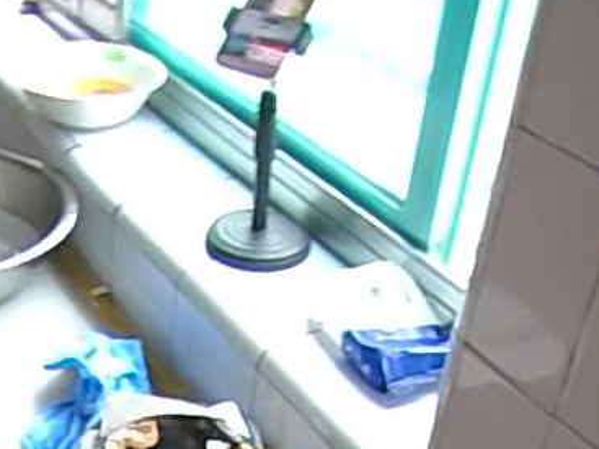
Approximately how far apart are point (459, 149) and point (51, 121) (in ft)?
1.958

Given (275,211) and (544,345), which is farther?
(275,211)

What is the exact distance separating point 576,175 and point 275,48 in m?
0.455

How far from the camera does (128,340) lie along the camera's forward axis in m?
1.021

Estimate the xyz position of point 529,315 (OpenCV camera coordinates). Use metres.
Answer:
(0.140, 0.056, 0.603)

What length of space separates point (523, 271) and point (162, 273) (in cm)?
49.4

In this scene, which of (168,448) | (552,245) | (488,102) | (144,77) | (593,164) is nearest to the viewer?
(593,164)

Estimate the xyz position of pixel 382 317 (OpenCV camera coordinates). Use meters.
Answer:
(0.080, 0.090, 0.950)

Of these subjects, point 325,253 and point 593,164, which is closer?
point 593,164

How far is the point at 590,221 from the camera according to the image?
547 mm

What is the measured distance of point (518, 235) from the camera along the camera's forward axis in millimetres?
606

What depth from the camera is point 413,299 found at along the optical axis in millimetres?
928

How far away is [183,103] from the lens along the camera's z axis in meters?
1.266

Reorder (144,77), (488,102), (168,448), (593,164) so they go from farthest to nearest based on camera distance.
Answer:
(144,77) > (488,102) > (168,448) > (593,164)

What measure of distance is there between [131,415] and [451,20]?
445 mm

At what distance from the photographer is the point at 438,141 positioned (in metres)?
0.915

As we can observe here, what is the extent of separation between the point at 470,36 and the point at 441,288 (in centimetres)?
23.8

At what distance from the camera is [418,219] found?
95.0cm

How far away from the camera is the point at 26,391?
965 millimetres

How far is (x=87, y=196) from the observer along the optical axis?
3.756 ft

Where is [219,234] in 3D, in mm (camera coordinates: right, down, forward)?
(-83, 10, 1014)

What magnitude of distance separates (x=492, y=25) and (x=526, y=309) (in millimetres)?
347
